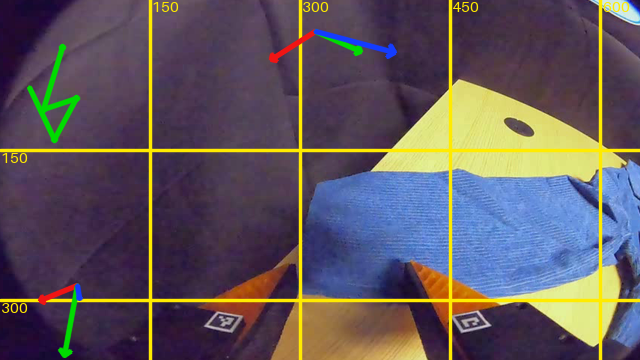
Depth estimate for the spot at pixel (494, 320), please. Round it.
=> 5 centimeters
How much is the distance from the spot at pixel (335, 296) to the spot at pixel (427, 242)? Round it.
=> 8 centimeters
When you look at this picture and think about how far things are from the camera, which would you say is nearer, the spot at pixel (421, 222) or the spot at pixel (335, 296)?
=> The spot at pixel (335, 296)
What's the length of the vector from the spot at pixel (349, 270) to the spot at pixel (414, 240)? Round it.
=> 5 centimeters
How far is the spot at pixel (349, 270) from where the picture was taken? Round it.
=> 16 centimeters
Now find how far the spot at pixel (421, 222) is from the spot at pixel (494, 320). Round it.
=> 12 centimeters
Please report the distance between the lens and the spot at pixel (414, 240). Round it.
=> 16 centimeters
